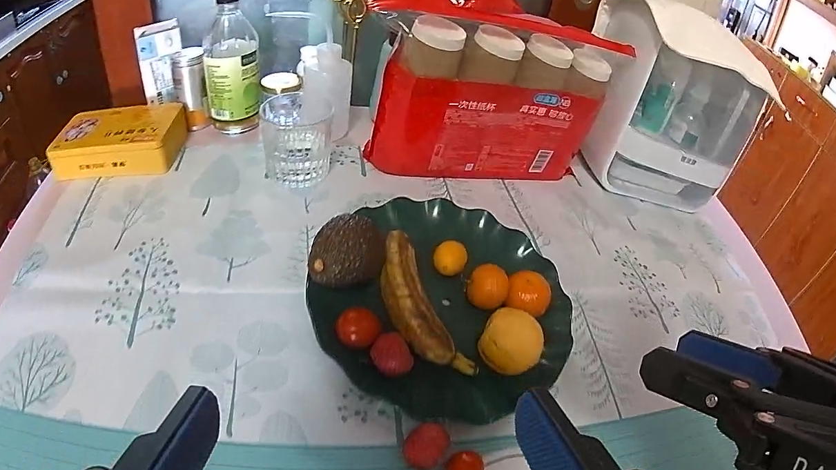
Compare the white appliance with the dark green scalloped plate: which one is closer to the camera?
=> The dark green scalloped plate.
Compare the yellow tin with the red lychee-like fruit at (x=391, y=355): which one is closer to the camera?
=> The red lychee-like fruit.
Estimate the distance from the camera to the tomato.
=> About 324 millimetres.
what is distance of the spotted banana to the camera
=> About 333 millimetres.
Could a parallel gripper set to 30 millimetres close around the avocado?
=> No.
